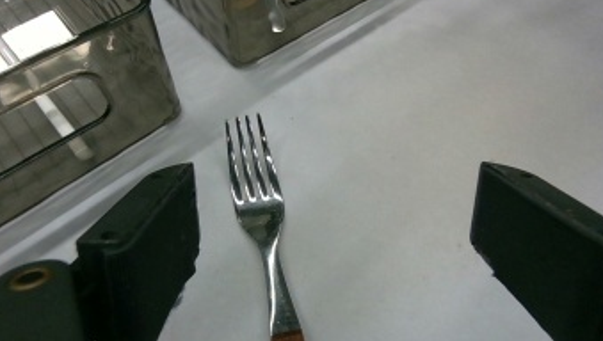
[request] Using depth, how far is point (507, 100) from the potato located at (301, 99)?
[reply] I can't see the potato here.
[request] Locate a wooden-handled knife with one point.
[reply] The camera can't see the wooden-handled knife from here.
[request] Find a wooden-handled fork and give the pixel.
[reply] (262, 219)
[request] How far do you reckon point (223, 283) is from point (420, 59)?
[reply] 18.4 cm or so.
